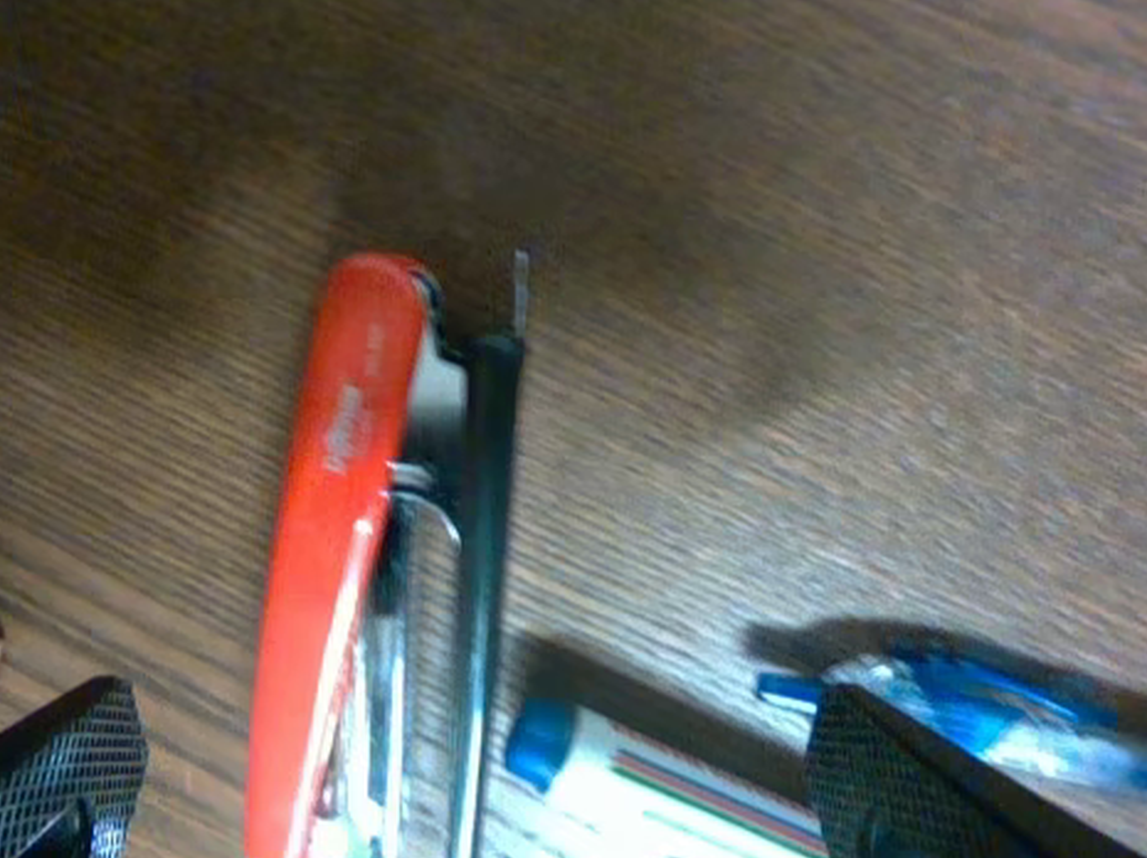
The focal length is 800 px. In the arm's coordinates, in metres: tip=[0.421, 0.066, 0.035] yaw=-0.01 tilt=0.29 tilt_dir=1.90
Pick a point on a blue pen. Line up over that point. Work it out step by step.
Blue pen: pixel (1032, 726)
Going straight down, the gripper lands at: (497, 621)
Gap right in the picture ≈ 0.084 m
Gap up in the picture ≈ -0.018 m
Picture right, in the arm's axes = (cos(yaw), sin(yaw)) = (cos(-0.01), sin(-0.01)) = (1.000, -0.010)
Picture up, in the arm's axes = (-sin(yaw), cos(yaw)) = (0.010, 1.000)
Move = gap right · picture right + gap up · picture up = 0.084 · (1.000, -0.010) + (-0.018) · (0.010, 1.000) = (0.084, -0.019) m
Goal = tip + move = (0.421, 0.066) + (0.084, -0.019) = (0.505, 0.047) m
Distance to move = √(0.084² + (-0.019)²) = 0.086 m
Lined up already (within 0.02 m)? 0.086 ≥ 0.02, so no
